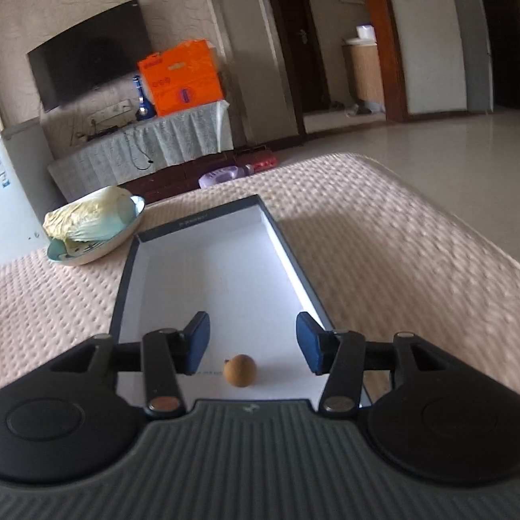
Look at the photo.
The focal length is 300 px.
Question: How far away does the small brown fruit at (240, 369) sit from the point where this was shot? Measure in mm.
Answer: About 195 millimetres.

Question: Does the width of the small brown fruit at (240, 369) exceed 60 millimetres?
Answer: No.

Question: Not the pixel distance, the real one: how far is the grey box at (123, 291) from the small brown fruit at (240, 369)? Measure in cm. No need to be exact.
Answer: About 16 centimetres, straight-line.

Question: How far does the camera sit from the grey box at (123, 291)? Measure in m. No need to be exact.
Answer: The camera is 0.28 metres from the grey box at (123, 291).

